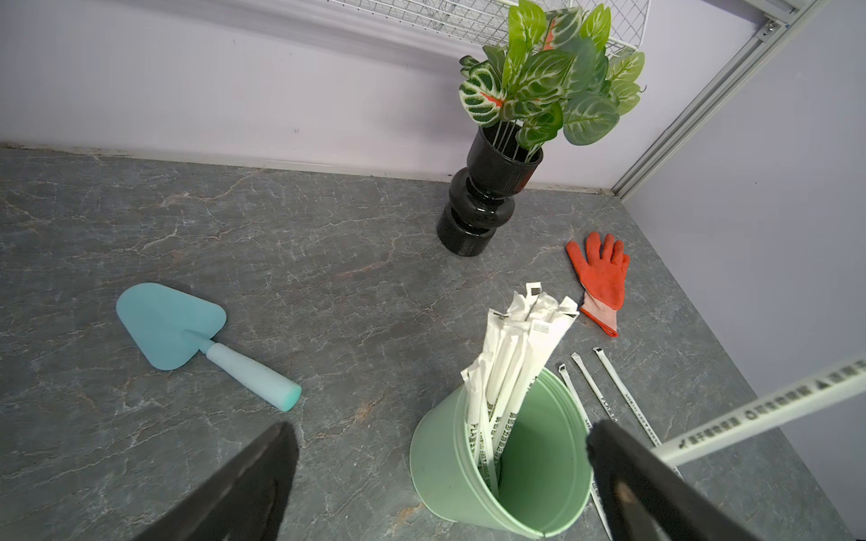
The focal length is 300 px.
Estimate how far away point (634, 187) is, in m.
0.777
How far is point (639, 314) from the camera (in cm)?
56.0
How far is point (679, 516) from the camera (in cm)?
6.1
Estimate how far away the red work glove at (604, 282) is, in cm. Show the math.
Actual span ≈ 21.0 cm
Edge pixels: (593, 232), (617, 336)
Span in the image = √((617 - 593)² + (336 - 232)²) = 107 px
Depth = focal length × actual span / span in the image = 300 × 21.0 / 107 = 58.9 cm
